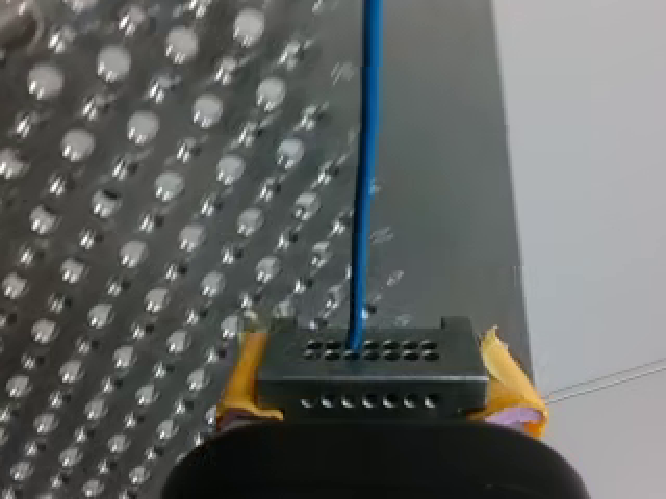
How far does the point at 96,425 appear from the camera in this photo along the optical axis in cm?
24.8

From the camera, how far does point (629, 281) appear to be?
254mm

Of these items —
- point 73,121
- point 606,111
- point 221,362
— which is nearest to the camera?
point 73,121

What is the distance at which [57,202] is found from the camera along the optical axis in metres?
0.202

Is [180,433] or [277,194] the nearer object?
[277,194]

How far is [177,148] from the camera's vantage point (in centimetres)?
19.8

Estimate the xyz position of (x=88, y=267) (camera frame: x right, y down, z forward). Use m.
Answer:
(-0.082, 0.006, 0.214)

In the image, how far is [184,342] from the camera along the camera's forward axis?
23.4 cm

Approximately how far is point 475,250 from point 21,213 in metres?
0.154

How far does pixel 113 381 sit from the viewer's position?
239 mm

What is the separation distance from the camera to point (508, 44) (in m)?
0.198

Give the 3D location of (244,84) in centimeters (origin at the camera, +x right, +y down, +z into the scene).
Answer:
(-2.6, -4.9, 19.1)

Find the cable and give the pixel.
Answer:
(365,156)

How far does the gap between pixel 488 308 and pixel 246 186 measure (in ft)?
0.352

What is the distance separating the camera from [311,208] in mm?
214

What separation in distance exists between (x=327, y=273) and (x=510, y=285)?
73mm

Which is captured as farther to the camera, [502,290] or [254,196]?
[502,290]

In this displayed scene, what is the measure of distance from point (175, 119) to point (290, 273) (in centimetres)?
6.6
